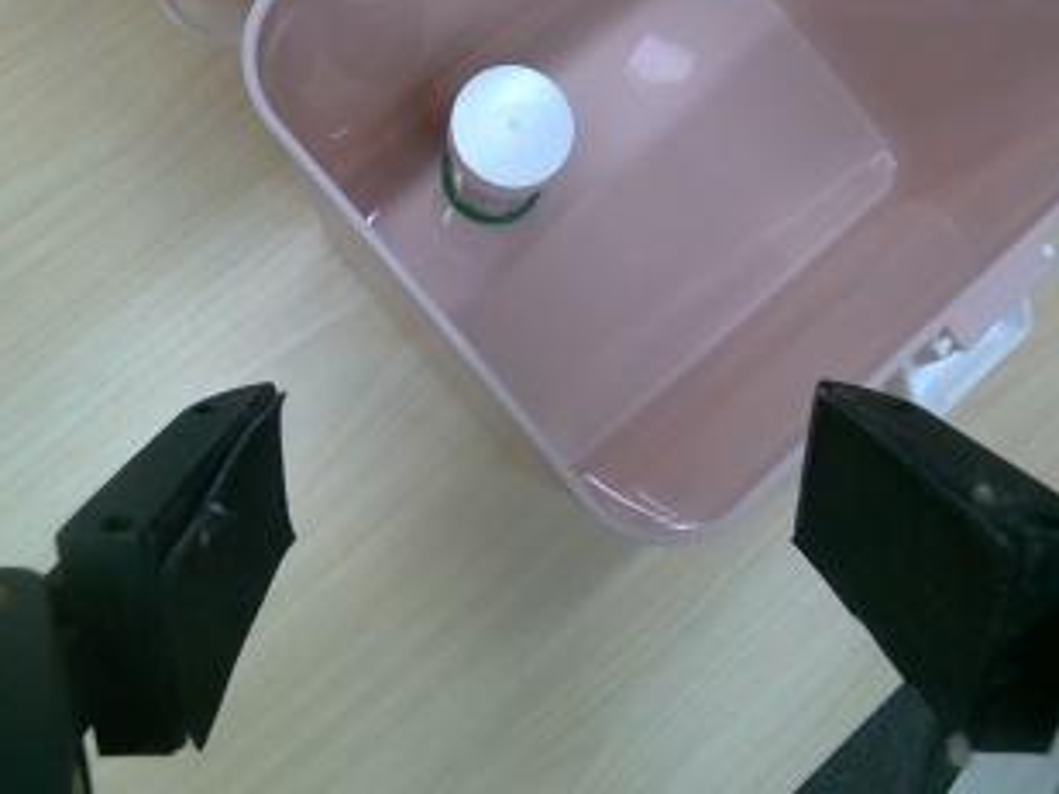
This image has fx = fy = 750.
[INFO] grip width for the bottle seen at x=510, y=146 (mm): 38
[INFO] the bottle seen at x=510, y=146 estimated length (mm): 58
[INFO] the bottle seen at x=510, y=146 depth (mm): 237
